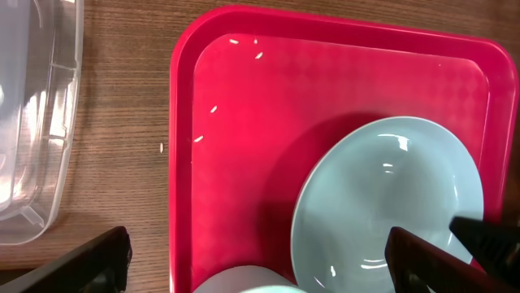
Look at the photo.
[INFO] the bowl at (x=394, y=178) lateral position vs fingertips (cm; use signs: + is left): -12
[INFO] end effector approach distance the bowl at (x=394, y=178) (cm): 13
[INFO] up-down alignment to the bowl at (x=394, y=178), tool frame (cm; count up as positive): -5
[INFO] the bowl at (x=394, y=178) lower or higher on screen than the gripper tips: higher
